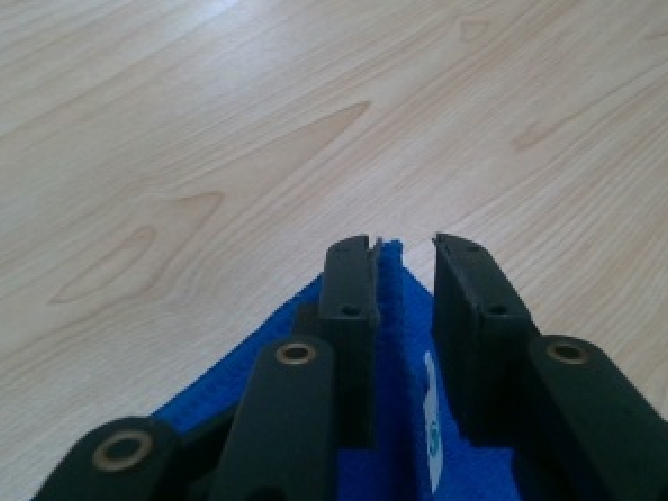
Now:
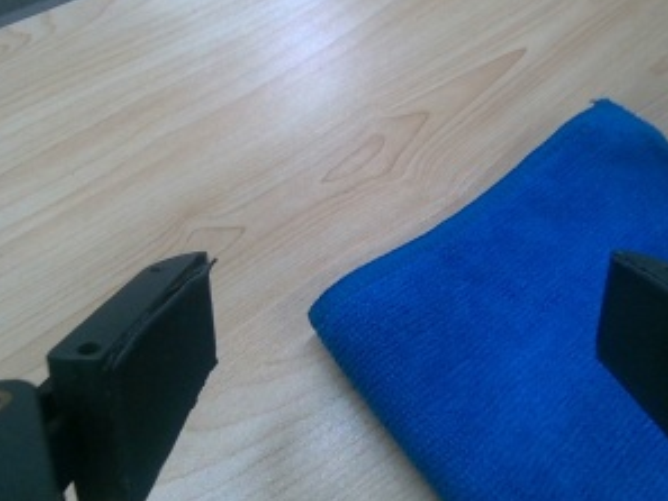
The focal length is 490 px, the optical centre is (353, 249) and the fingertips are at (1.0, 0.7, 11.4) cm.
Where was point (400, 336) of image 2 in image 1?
out of view
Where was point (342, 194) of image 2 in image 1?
[77, 324]
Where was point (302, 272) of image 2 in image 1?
out of view
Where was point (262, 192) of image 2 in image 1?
out of view
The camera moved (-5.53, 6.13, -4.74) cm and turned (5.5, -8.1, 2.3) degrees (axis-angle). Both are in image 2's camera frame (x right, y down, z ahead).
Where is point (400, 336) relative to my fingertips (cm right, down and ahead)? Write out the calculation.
Same point in image 1: out of view, so can't triangulate
Depth by eye ≈ 15.2 cm
Right of the camera = (x − centre x) × depth ÷ focal length = (400 − 353) × 15.2 ÷ 490 = 1.5 cm
Down from the camera = (y − centre y) × depth ÷ focal length = (336 − 249) × 15.2 ÷ 490 = 2.7 cm
Offset = (right, down, depth) − fingertips = (1.5, 2.7, 15.2) − (1.0, 0.7, 11.4) = (0.5, 2.0, 3.8) cm
Would the fingertips close on that exact spot? no
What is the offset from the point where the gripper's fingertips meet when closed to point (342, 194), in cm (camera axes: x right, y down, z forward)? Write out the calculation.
Same point in image 1: (77, 324)
Lens distortion: small
With the camera's turn undone = (77, 324) rotated by (-5.5, 8.1, -2.3) degrees = (162, 376)
Disparity in y = 376 − 194 = 182 px
Pixels from centre = 376 − 249 = 127 px
Depth = (focal length × move down − pixels from centre × move ahead) ÷ disparity = (490 × 6.13 − 127 × (-4.74)) ÷ 182 = (3003.7 − (-601.98)) ÷ 182 = 3605.68 ÷ 182 = 19.8 cm
Right of the camera = (x − centre x) × depth ÷ focal length = (342 − 353) × 19.8 ÷ 490 = -0.4 cm
Down from the camera = (y − centre y) × depth ÷ focal length = (194 − 249) × 19.8 ÷ 490 = -2.2 cm
Offset = (right, down, depth) − fingertips = (-0.4, -2.2, 19.8) − (1.0, 0.7, 11.4) = (-1.4, -2.9, 8.4) cm
Would the fingertips close on that exact spot? no
